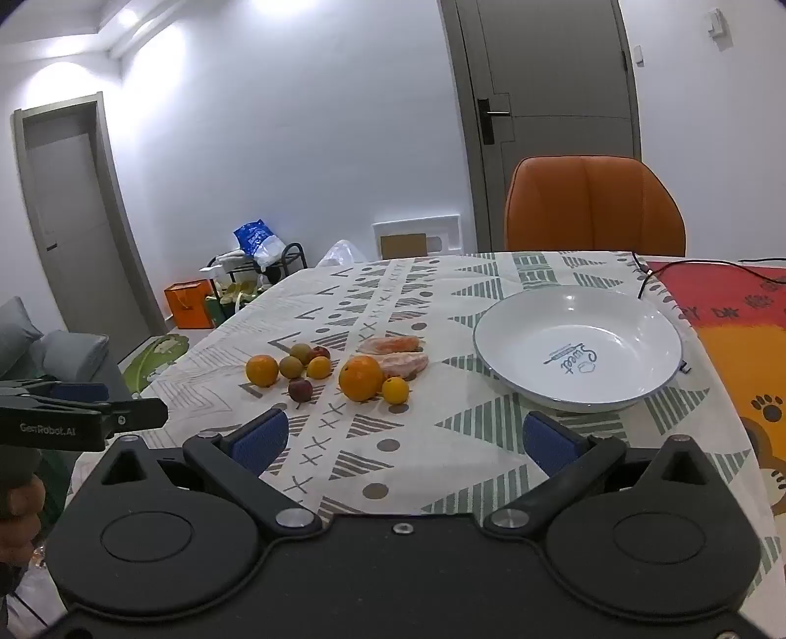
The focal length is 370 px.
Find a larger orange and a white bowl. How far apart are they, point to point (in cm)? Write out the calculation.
Larger orange: at (361, 378), depth ≈ 32.8 cm
White bowl: at (577, 349), depth ≈ 34.3 cm
Offset across the image ≈ 21.5 cm
Depth offset = 34.3 - 32.8 = 1.5 cm
Total distance = sqrt(offset across the image^2 + depth offset^2) = sqrt(21.5^2 + 1.5^2) = 21.6 cm
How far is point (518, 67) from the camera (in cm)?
133.5
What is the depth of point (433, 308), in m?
0.477
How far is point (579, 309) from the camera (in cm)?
38.2
